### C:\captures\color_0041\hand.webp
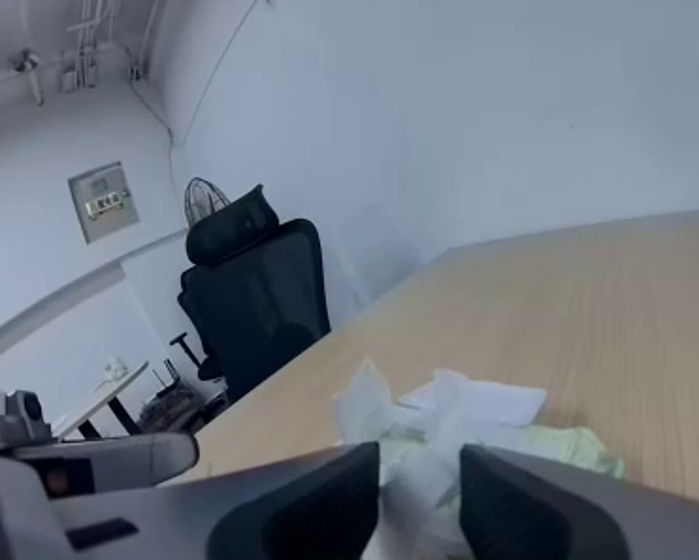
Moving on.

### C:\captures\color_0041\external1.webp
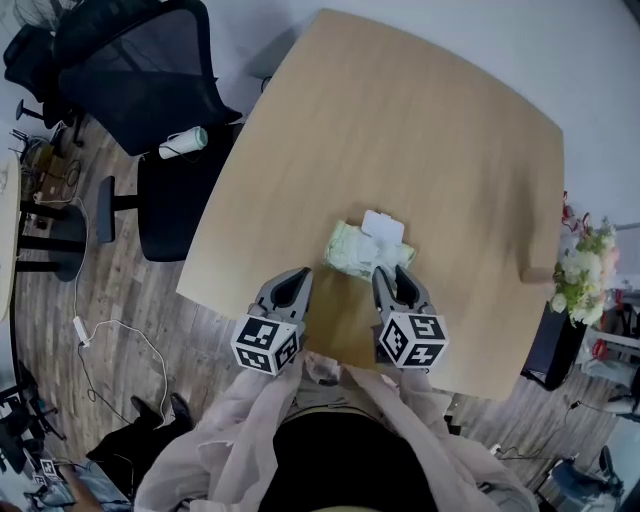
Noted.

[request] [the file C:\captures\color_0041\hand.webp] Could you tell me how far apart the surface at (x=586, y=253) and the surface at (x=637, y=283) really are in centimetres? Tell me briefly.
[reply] Approximately 17.4 cm.
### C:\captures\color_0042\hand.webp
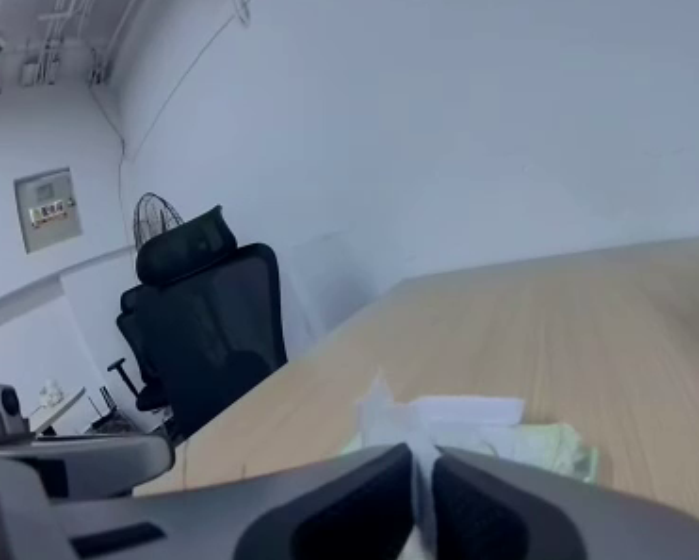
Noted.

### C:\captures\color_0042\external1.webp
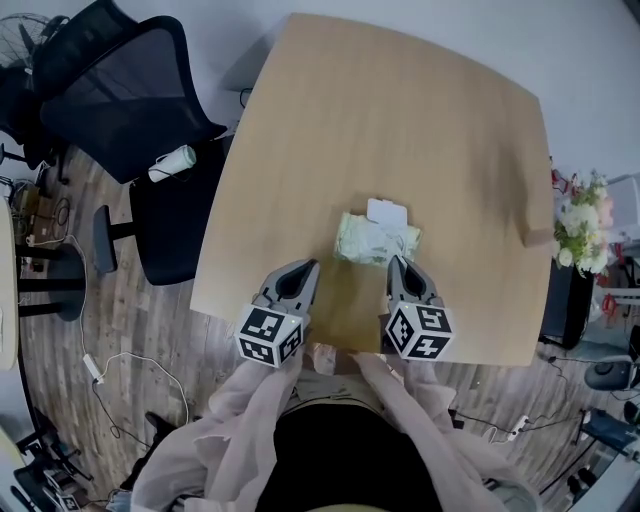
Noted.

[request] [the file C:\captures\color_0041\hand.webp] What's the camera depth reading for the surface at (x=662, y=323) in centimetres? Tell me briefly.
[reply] About 17.0 cm from the camera.
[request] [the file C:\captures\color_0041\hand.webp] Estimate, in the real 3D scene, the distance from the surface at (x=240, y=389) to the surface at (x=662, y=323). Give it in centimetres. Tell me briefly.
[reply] Looks like 106.9 cm.
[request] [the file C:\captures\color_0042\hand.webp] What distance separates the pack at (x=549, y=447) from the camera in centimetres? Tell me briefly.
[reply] Maybe 11.1 cm.
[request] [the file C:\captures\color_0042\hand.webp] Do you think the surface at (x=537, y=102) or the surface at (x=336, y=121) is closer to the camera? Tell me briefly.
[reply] Looks like the surface at (x=537, y=102).
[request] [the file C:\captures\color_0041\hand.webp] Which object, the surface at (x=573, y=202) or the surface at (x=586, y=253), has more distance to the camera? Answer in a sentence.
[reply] I think the surface at (x=573, y=202).
